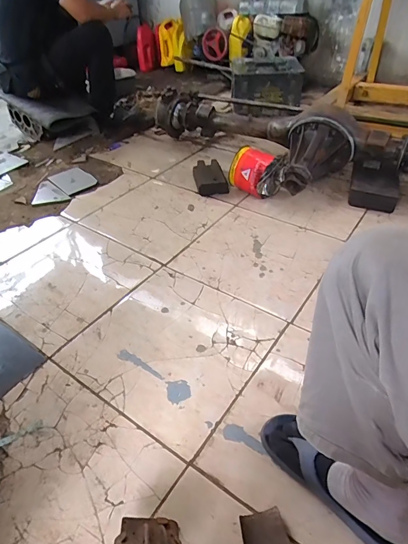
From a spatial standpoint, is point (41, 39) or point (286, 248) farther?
point (41, 39)

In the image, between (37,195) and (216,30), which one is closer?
(37,195)

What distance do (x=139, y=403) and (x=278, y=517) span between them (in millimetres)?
324

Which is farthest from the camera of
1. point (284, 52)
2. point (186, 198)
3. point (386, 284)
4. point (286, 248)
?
point (284, 52)

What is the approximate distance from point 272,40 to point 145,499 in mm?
2218

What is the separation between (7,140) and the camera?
1.74 metres

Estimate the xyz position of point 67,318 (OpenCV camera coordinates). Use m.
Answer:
(-0.348, 0.119, 0.919)

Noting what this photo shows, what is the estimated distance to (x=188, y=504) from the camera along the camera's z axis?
60.0cm

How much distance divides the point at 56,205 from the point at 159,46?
5.557 feet

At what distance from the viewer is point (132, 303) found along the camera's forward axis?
37.69 inches

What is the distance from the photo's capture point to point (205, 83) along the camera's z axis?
229.9cm

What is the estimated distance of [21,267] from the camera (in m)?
1.06

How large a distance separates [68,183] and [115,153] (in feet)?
0.93

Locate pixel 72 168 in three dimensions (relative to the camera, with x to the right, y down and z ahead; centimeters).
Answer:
(-56.0, -44.0, 153.8)

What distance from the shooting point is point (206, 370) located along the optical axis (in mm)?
794

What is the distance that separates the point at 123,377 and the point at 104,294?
0.28 m

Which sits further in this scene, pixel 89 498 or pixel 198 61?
pixel 198 61

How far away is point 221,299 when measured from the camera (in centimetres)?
96.7

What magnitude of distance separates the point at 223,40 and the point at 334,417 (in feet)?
7.41

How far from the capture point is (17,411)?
0.74m

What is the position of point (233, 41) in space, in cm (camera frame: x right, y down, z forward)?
(16.8, -133.0, 208.4)

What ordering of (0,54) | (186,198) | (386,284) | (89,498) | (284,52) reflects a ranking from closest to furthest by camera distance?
1. (386,284)
2. (89,498)
3. (186,198)
4. (0,54)
5. (284,52)

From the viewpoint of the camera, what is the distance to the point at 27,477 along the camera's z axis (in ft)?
2.11
